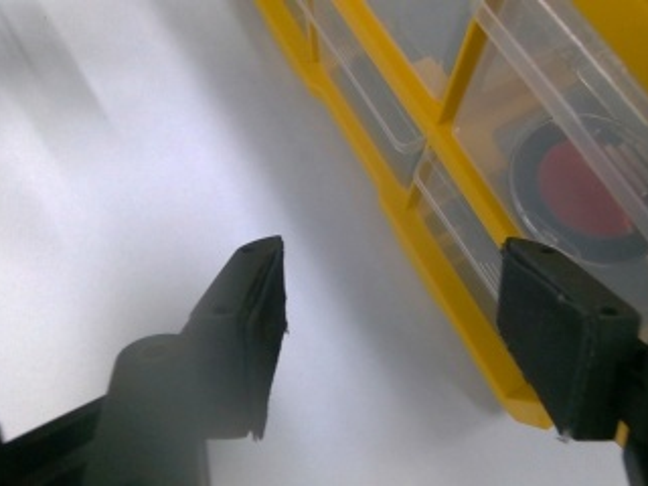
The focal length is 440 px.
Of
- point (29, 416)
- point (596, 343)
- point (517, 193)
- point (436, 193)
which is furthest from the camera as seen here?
point (29, 416)

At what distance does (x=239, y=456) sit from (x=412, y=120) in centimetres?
20.7

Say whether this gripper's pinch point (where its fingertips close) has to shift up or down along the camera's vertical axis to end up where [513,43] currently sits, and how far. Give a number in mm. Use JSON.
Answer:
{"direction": "up", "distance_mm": 62}

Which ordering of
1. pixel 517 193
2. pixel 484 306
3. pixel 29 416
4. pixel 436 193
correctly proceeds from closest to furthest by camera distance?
pixel 517 193, pixel 436 193, pixel 484 306, pixel 29 416

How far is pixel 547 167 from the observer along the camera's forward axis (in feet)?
0.449

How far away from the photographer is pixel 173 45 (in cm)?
33.9

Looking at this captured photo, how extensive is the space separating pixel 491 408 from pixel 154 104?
30.5 centimetres

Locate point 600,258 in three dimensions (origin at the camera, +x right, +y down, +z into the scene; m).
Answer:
(0.080, 0.004, 0.121)

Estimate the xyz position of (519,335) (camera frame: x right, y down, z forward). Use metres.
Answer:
(0.042, 0.020, 0.092)

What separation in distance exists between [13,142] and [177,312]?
0.175 m

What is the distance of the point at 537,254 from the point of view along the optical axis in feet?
0.296

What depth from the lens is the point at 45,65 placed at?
33.9 centimetres

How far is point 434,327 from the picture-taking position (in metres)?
0.268

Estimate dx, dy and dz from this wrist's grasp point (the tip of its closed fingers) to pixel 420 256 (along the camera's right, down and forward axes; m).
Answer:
(0.041, -0.001, 0.146)

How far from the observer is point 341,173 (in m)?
0.301

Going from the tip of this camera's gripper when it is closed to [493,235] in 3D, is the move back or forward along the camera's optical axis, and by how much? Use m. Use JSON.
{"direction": "forward", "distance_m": 0.053}

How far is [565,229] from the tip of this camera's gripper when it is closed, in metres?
0.067

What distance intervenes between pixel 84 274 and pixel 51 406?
0.262ft

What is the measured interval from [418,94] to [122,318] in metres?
0.222

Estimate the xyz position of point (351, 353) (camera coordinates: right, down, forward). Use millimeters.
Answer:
(17, 67, 267)

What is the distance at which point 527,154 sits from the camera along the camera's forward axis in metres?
0.142

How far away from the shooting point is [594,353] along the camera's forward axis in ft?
0.224

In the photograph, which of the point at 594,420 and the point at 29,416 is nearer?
the point at 594,420

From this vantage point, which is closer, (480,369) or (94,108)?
(480,369)

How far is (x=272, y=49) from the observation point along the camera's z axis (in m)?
0.333

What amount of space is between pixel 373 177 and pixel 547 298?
0.683ft

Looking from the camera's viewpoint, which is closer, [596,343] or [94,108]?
[596,343]
